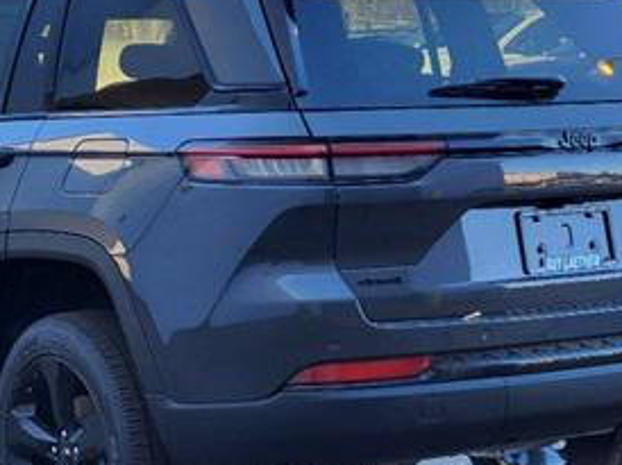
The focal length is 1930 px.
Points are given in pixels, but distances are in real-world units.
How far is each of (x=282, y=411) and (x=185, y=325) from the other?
1.01 ft

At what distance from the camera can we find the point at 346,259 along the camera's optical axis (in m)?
4.51

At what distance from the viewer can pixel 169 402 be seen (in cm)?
462

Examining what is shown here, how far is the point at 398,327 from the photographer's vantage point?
4544 millimetres

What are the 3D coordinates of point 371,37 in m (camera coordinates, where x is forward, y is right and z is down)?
(4.81, 0.15, -0.48)

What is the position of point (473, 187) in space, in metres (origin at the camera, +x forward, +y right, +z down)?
(4.63, 0.39, -0.11)

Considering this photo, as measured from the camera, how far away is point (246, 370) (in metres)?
4.51

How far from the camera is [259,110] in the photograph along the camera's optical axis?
4.56 m

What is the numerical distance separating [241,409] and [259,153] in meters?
0.61

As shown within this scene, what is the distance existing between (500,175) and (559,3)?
30.8 inches

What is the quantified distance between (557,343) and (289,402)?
74 centimetres

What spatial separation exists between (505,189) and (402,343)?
468 mm

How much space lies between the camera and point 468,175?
15.2ft

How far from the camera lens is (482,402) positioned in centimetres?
465

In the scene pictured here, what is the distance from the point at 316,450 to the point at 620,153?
1127mm

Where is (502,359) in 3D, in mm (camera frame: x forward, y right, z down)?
(4717, 466, 309)

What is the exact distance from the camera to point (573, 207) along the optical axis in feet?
16.0

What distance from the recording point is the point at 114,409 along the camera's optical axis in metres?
4.76
